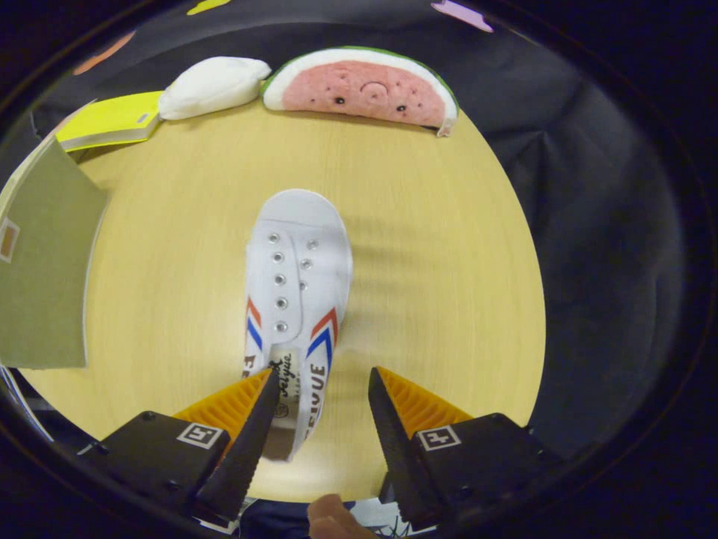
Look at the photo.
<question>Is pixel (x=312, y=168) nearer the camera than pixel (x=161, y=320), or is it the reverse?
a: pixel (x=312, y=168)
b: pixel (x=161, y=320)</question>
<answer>b</answer>
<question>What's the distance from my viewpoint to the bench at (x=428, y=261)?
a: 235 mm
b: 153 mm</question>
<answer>a</answer>
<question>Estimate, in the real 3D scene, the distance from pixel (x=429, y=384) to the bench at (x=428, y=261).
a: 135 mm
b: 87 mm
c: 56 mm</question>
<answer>a</answer>
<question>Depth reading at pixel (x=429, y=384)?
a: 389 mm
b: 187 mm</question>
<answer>b</answer>
